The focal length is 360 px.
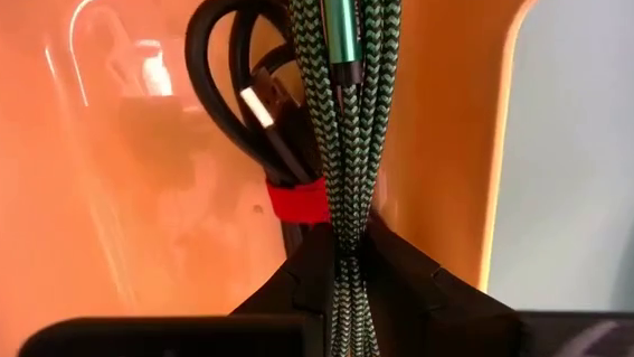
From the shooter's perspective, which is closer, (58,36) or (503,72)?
(503,72)

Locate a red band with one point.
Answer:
(300,203)

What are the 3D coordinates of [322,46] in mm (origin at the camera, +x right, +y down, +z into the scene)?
(1, -28, 77)

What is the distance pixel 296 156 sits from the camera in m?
0.107

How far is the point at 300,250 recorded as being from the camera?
0.279ft

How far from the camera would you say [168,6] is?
0.378 ft

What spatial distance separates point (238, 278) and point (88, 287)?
5.6 centimetres

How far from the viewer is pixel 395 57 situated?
77 mm

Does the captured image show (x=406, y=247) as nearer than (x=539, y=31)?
Yes

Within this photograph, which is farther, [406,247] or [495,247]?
[495,247]

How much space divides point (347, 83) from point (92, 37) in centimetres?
8.9

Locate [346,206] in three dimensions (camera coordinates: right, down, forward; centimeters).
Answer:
(0.7, 0.7, 8.8)

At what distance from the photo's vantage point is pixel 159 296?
0.475 feet

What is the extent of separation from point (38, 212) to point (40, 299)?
0.119 feet

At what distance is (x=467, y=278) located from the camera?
0.337 feet

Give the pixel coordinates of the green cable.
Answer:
[349, 127]

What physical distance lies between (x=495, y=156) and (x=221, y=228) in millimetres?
99

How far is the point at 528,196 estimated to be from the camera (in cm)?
16.2

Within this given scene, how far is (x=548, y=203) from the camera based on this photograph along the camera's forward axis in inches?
6.49
